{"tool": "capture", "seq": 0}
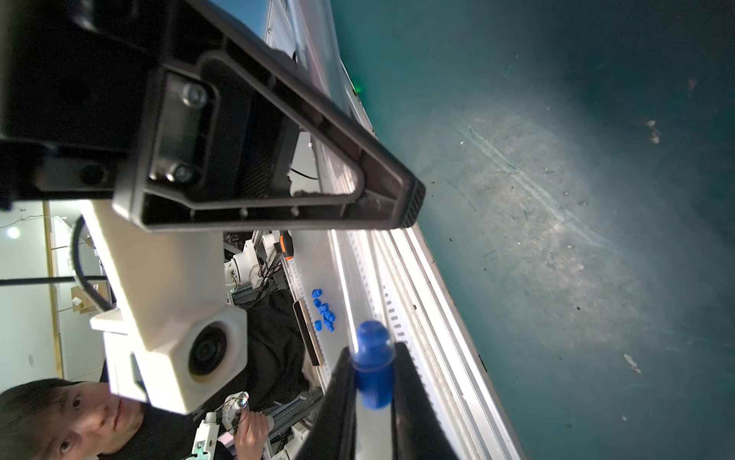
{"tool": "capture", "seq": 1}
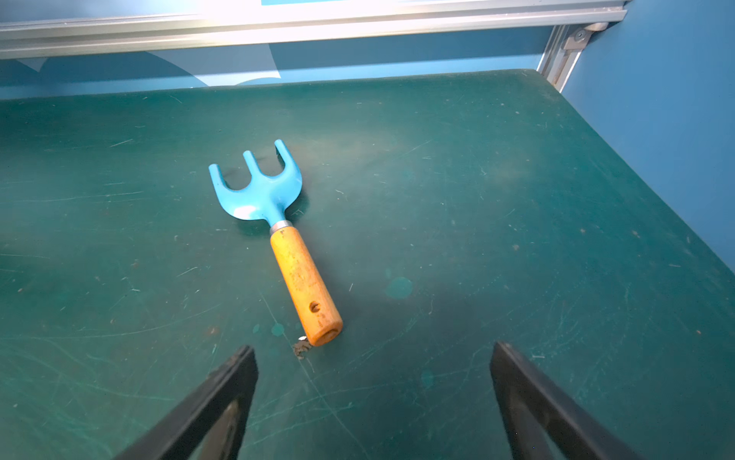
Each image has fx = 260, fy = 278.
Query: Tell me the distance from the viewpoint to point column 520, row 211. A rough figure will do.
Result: About 229 millimeters from the camera.
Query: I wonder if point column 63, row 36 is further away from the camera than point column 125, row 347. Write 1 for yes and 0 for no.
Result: 1
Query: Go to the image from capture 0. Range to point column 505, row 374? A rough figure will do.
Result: 246 millimeters or so.
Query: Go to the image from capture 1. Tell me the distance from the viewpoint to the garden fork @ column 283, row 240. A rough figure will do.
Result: The depth is 190 millimeters.
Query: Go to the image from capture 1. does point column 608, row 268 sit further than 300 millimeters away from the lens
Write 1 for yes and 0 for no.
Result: 0
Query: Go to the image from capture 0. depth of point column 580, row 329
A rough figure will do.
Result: That's 190 millimeters.
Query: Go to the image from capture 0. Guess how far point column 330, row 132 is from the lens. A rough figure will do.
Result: Approximately 70 millimeters.
